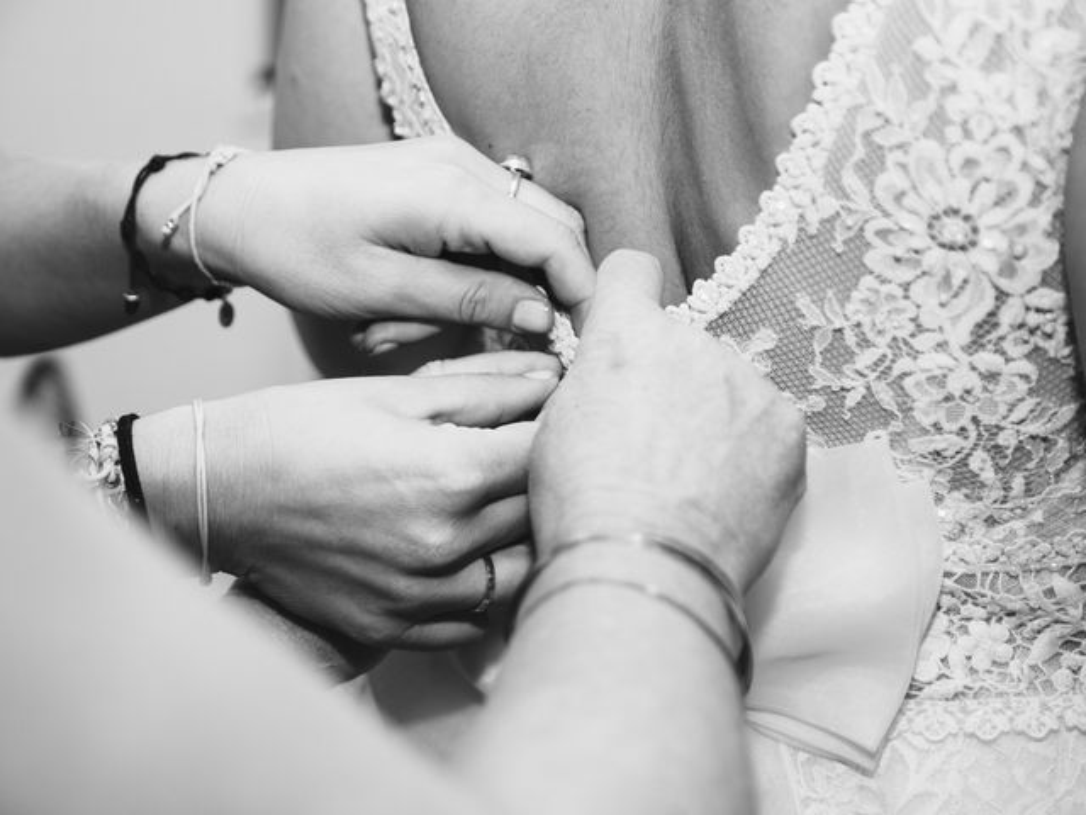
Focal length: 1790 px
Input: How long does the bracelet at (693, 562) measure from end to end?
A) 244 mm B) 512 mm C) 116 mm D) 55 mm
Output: D) 55 mm
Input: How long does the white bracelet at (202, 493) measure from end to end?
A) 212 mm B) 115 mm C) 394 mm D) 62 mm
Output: D) 62 mm
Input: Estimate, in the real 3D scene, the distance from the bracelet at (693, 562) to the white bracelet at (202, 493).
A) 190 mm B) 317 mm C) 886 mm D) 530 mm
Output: A) 190 mm
